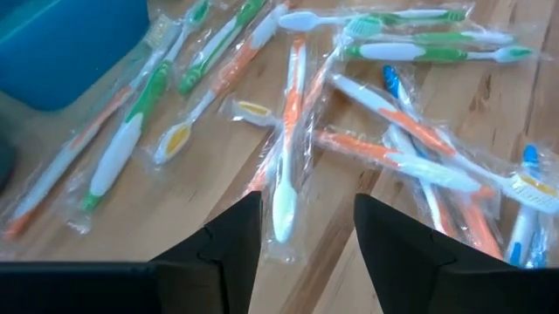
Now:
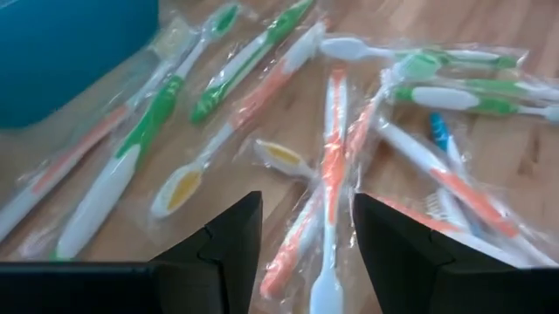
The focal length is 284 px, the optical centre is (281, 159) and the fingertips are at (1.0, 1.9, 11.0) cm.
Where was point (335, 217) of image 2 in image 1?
[293, 148]
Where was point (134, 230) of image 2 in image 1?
[145, 173]
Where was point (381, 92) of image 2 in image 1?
[333, 53]
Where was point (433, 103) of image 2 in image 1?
[381, 56]
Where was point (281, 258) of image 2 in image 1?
[254, 181]
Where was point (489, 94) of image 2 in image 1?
[435, 44]
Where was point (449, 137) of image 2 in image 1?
[399, 83]
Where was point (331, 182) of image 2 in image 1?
[290, 126]
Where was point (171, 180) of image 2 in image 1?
[167, 135]
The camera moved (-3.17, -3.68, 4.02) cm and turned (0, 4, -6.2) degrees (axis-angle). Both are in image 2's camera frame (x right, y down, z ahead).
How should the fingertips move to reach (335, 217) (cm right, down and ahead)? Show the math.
Same point in image 1: (293, 148)
Lens distortion: small
With the camera's turn undone = (293, 148) rotated by (0, -4, 6.2) degrees = (274, 148)
Shift in y = 148 - 217 = -69 px
Pixels from centre = 148 - 159 = -11 px
Depth = (focal length * move down - pixels from centre * move ahead) / shift = (284 * (-3.68) - (-11) * 4.02) / (-69) = (-1045.12 - (-44.22)) / (-69) = -1000.9 / (-69) = 14.5 cm
Right of the camera = (x - centre x) * depth / focal length = (335 - 281) * 14.5 / 284 = 2.8 cm
Down from the camera = (y - centre y) * depth / focal length = (217 - 159) * 14.5 / 284 = 3.0 cm
From the fingertips = (right, down, depth) - fingertips = (2.8, 3.0, 14.5) - (1.0, 1.9, 11.0) = (1.8, 1.1, 3.5) cm
If I closed now, would that point be between the fingertips? no
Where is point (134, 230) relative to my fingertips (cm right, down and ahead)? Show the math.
Same point in image 1: (145, 173)
Lens distortion: small
With the camera's turn undone = (145, 173) rotated by (0, -4, 6.2) degrees = (119, 157)
Shift in y = 157 - 230 = -73 px
Pixels from centre = 157 - 159 = -2 px
Depth = (focal length * move down - pixels from centre * move ahead) / shift = (284 * (-3.68) - (-2) * 4.02) / (-73) = (-1045.12 - (-8.04)) / (-73) = -1037.08 / (-73) = 14.2 cm
Right of the camera = (x - centre x) * depth / focal length = (134 - 281) * 14.2 / 284 = -7.4 cm
Down from the camera = (y - centre y) * depth / focal length = (230 - 159) * 14.2 / 284 = 3.5 cm
From the fingertips = (right, down, depth) - fingertips = (-7.4, 3.5, 14.2) - (1.0, 1.9, 11.0) = (-8.4, 1.6, 3.2) cm
If I closed now, would that point be between the fingertips? no
